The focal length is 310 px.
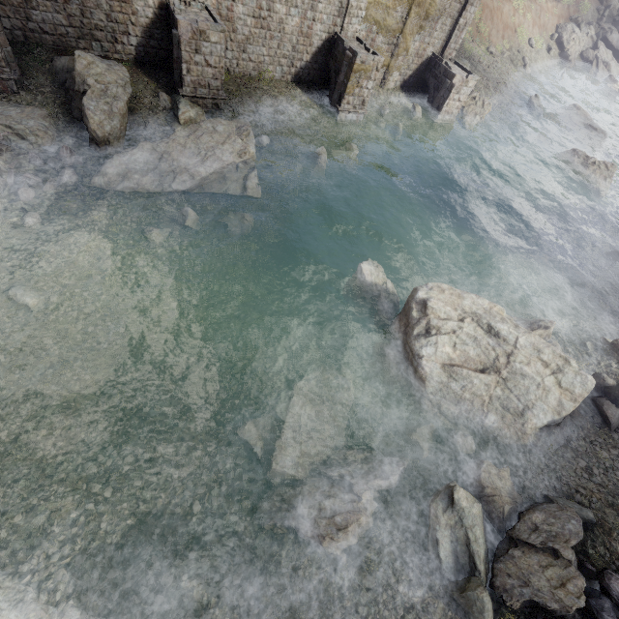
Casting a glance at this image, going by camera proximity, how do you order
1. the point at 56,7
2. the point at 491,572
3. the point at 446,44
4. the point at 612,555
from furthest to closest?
the point at 446,44 → the point at 56,7 → the point at 612,555 → the point at 491,572

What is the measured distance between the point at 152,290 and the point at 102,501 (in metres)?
7.04

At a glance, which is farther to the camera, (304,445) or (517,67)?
(517,67)

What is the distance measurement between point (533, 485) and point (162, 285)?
1477 centimetres

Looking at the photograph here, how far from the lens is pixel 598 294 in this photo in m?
17.0

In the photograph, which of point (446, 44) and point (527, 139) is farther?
point (527, 139)

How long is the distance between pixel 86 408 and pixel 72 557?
3717 mm

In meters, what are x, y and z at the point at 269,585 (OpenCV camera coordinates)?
(-1.01, 6.92, 7.75)

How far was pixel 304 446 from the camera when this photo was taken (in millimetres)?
9938

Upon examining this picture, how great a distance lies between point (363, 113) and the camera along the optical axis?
846 inches

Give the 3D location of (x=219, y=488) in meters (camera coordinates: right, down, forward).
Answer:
(-2.65, 5.25, 9.06)

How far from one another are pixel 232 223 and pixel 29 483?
445 inches

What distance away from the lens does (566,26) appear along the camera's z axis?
41594 millimetres

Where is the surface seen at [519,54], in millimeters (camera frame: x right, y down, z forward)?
(25106, -30416, 36938)

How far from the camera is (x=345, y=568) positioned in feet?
26.7

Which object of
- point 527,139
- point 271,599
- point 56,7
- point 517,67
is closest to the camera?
point 271,599

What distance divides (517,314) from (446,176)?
464 inches

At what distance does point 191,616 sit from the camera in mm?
7219

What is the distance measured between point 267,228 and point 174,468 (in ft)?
35.4

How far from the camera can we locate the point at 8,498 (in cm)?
783

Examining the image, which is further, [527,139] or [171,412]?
[527,139]

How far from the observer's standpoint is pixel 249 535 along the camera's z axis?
27.8 ft

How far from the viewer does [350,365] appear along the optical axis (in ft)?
40.6
